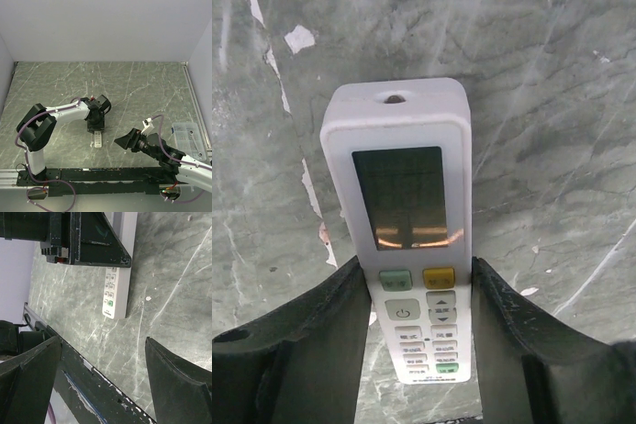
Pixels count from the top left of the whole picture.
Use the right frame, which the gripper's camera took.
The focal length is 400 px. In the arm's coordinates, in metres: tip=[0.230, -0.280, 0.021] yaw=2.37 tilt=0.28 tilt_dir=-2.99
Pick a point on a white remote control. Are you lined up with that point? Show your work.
White remote control: at (410, 224)
Spot straight below the gripper: (422, 263)
Gap right in the image: about -0.005 m
Gap up in the image: about 0.034 m
Image right, in the arm's axes = (cos(yaw), sin(yaw)) = (cos(2.37), sin(2.37)) = (-0.717, 0.697)
Image up, in the arm's axes = (-sin(yaw), cos(yaw)) = (-0.697, -0.717)
Move = gap right * image right + gap up * image up = -0.005 * (-0.717, 0.697) + 0.034 * (-0.697, -0.717) = (-0.020, -0.028) m
Target = tip + move = (0.230, -0.280) + (-0.020, -0.028) = (0.210, -0.308) m
Distance to move = sqrt((-0.020)^2 + (-0.028)^2) = 0.034 m
Lined up (within 0.02 m)? 0.034 >= 0.02, so no
